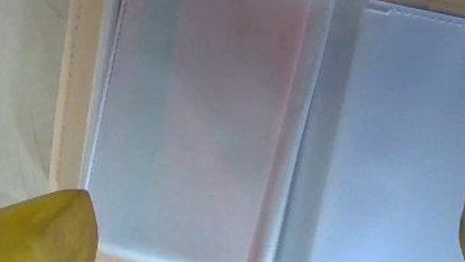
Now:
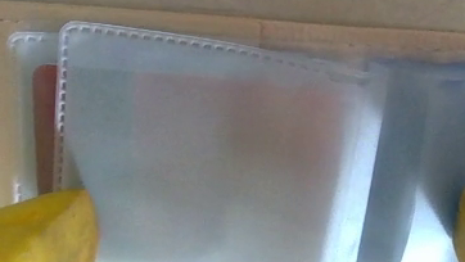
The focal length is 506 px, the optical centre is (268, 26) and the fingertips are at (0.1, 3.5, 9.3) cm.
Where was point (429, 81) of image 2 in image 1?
[362, 3]
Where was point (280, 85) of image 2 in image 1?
out of view
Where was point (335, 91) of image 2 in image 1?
[303, 5]
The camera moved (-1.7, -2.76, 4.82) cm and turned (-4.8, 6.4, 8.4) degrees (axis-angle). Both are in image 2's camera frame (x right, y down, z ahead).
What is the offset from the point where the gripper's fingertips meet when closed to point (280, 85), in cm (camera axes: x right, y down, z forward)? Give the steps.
Same point in image 1: out of view, so can't triangulate
Depth by eye: about 9.1 cm
Right of the camera = (x - centre x) * depth / focal length = (280 - 268) * 9.1 / 506 = 0.2 cm
Down from the camera = (y - centre y) * depth / focal length = (85 - 26) * 9.1 / 506 = 1.1 cm
From the fingertips = (right, down, depth) - fingertips = (0.2, 1.1, 9.1) - (0.1, 3.5, 9.3) = (0.1, -2.4, -0.2) cm
Would closing now pinch that exact spot? no
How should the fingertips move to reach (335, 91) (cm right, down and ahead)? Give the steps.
Same point in image 1: (303, 5)
Lens distortion: small
With the camera's turn undone = (303, 5) rotated by (4.8, -6.4, -8.4) degrees = (240, -38)
Disparity in y = -38 - 91 = -129 px
Pixels from centre = -38 - 26 = -64 px
Depth = (focal length * move down - pixels from centre * move ahead) / disparity = (506 * (-2.76) - (-64) * 4.82) / (-129) = (-1396.56 - (-308.48)) / (-129) = -1088.08 / (-129) = 8.4 cm
Right of the camera = (x - centre x) * depth / focal length = (335 - 268) * 8.4 / 506 = 1.1 cm
Down from the camera = (y - centre y) * depth / focal length = (91 - 26) * 8.4 / 506 = 1.1 cm
From the fingertips = (right, down, depth) - fingertips = (1.1, 1.1, 8.4) - (0.1, 3.5, 9.3) = (1.0, -2.4, -0.9) cm
Would closing now pinch that exact spot? no
